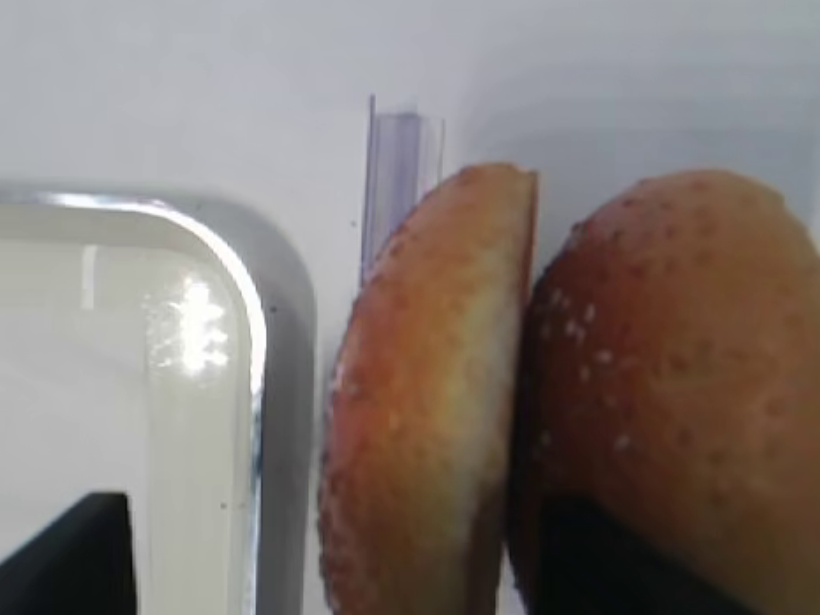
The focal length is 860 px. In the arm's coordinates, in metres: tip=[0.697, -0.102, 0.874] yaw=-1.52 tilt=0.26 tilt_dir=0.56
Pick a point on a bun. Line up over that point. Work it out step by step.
Bun: at (422, 397)
Spot straight below the gripper: (335, 546)
Error right in the picture ≈ 0.012 m
Error up in the picture ≈ 0.024 m
Picture right, in the arm's axes = (cos(yaw), sin(yaw)) = (cos(-1.52), sin(-1.52)) = (0.051, -0.999)
Picture up, in the arm's axes = (-sin(yaw), cos(yaw)) = (0.999, 0.051)
Move = error right × picture right + error up × picture up = 0.012 × (0.051, -0.999) + 0.024 × (0.999, 0.051) = (0.025, -0.011) m
Target = tip + move = (0.697, -0.102) + (0.025, -0.011) = (0.722, -0.113) m
Length of the move = √(0.025² + (-0.011)²) = 0.027 m
Lined up before the move (within 0.02 m)? 0.027 ≥ 0.02, so no
